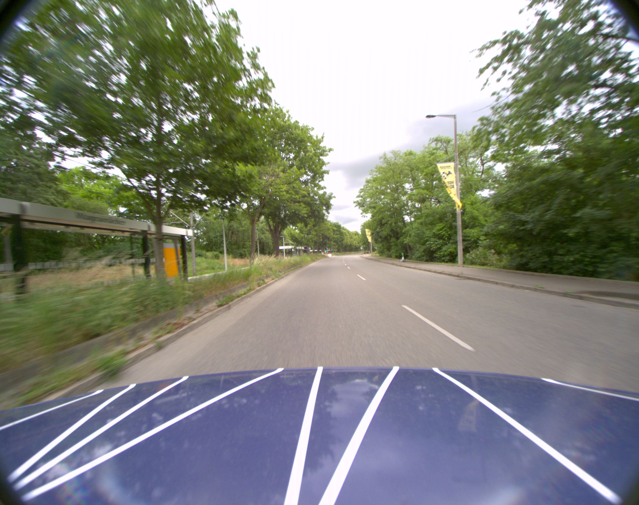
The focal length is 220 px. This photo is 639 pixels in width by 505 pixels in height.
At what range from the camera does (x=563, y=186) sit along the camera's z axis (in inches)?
336

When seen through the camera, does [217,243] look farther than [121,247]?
Yes

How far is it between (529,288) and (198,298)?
435 inches

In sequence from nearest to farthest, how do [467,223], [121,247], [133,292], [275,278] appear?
1. [133,292]
2. [275,278]
3. [467,223]
4. [121,247]

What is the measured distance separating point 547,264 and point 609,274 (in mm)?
2850

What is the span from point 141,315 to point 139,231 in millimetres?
5178

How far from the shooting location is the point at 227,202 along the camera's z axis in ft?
22.4

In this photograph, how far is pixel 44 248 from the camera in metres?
18.0

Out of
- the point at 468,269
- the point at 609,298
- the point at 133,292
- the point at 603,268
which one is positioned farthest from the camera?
the point at 468,269

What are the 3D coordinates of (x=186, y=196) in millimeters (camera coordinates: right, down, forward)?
(-2917, -1262, 4857)

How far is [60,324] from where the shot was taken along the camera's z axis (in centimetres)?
322

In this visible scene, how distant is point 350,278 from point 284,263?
6658mm

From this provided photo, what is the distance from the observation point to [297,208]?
15978 mm

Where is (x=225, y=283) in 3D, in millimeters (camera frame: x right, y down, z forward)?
(-3334, 1002, 7825)

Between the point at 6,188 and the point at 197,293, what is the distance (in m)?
20.0

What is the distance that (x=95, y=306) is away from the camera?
3.84m

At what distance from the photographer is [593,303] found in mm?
5941

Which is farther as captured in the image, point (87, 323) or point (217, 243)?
point (217, 243)

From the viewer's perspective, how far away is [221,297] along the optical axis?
23.6ft

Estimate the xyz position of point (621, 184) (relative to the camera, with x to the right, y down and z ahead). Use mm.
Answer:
(11658, -2718, 8696)

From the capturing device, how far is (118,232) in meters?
7.46

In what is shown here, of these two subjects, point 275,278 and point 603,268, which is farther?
point 275,278

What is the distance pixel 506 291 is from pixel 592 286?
8.04ft
